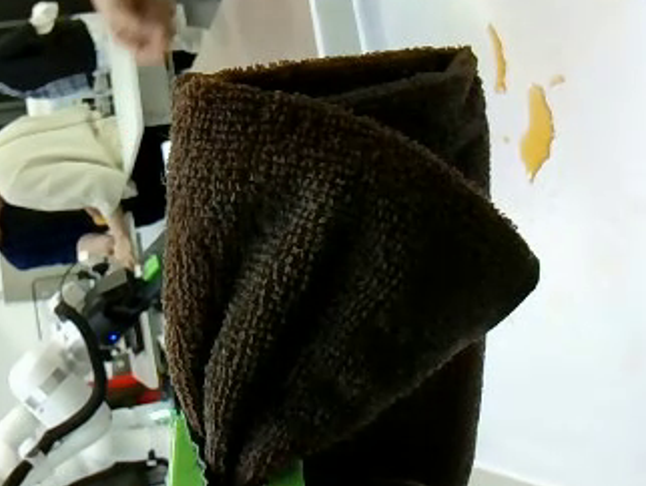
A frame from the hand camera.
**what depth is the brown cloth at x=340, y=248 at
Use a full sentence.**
The depth of the brown cloth at x=340, y=248 is 116 mm.

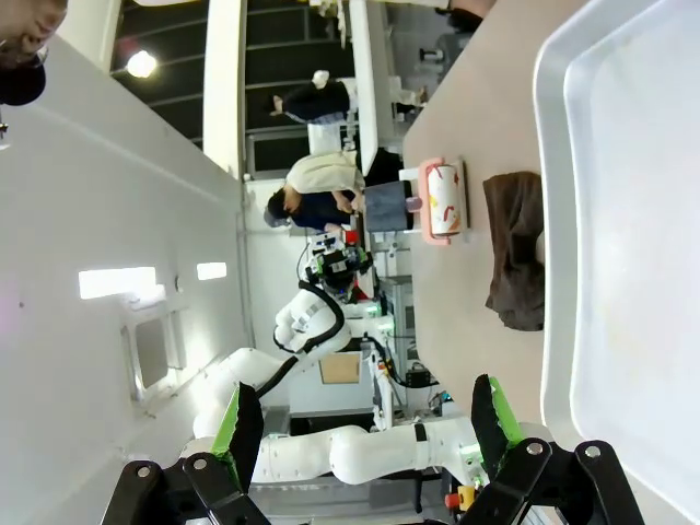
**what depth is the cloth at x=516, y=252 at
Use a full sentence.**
The depth of the cloth at x=516, y=252 is 398 mm.

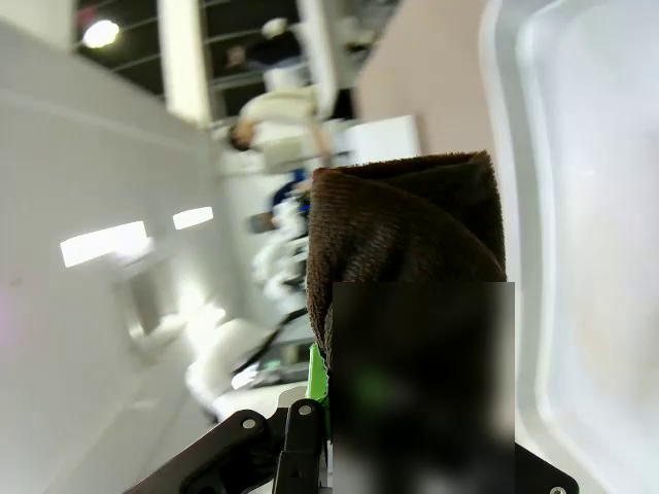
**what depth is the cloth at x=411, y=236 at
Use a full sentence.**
The depth of the cloth at x=411, y=236 is 121 mm.

